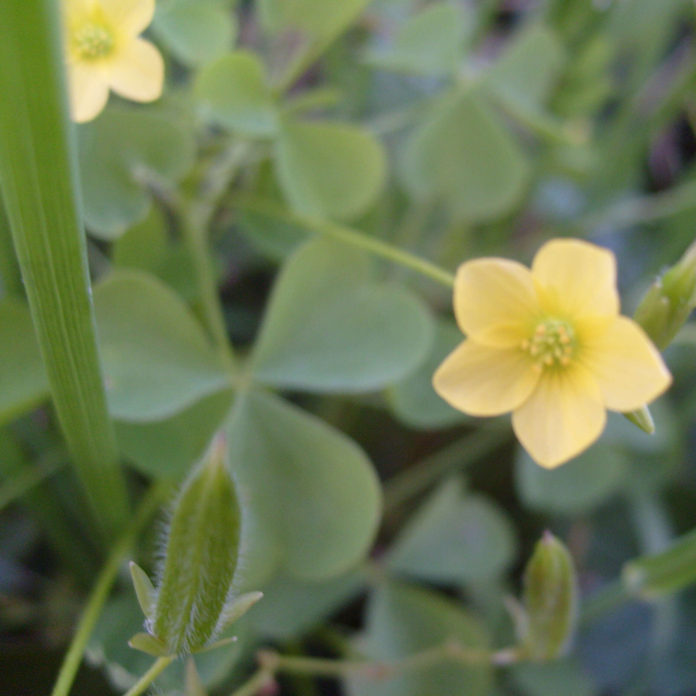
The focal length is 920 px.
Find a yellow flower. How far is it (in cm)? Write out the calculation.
Position in the image: (549, 349)
Endpoints: (458, 273), (632, 410)
Size in pixels = √((632 - 458)² + (410 - 273)²) = 221 px
Real size ≈ 1.1 cm
Distance from the camera = focal length × real size / size in pixels = 920 × 1.1 / 221 = 4.6 cm
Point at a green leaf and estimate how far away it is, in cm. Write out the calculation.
Position in the image: (300, 490)
Endpoints: (253, 390), (339, 574)
Size in pixels = √((339 - 253)² + (574 - 390)²) = 203 px
Real size ≈ 1.3 cm
Distance from the camera = focal length × real size / size in pixels = 920 × 1.3 / 203 = 5.9 cm
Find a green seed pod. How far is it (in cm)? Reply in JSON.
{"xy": [199, 559], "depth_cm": 4.1}
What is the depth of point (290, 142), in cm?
6.0
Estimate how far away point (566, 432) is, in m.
0.04
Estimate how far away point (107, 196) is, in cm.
5.3
